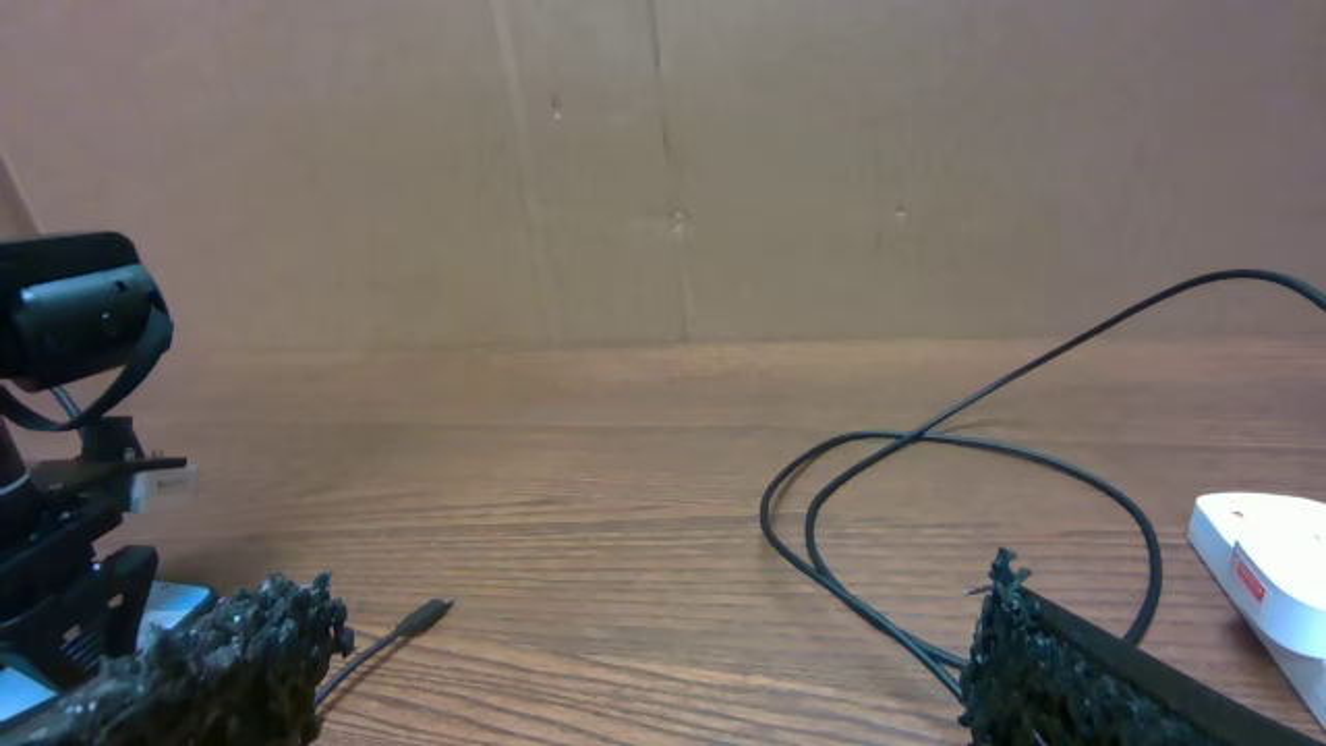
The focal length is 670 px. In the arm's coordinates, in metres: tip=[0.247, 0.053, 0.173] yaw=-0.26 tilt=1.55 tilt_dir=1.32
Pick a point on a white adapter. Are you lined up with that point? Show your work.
White adapter: pixel (1254, 531)
Where the gripper would land if lowered vertically: below the picture
Error right in the picture ≈ 0.254 m
Error up in the picture ≈ 0.174 m
Picture right, in the arm's axes = (cos(yaw), sin(yaw)) = (cos(-0.26), sin(-0.26)) = (0.966, -0.257)
Picture up, in the arm's axes = (-sin(yaw), cos(yaw)) = (0.257, 0.966)
Move = error right · picture right + error up · picture up = 0.254 · (0.966, -0.257) + 0.174 · (0.257, 0.966) = (0.290, 0.103) m
Goal = tip + move = (0.247, 0.053) + (0.290, 0.103) = (0.537, 0.156) m
Distance to move = √(0.290² + 0.103²) = 0.308 m
Lined up (within 0.02 m)? 0.308 ≥ 0.02, so no
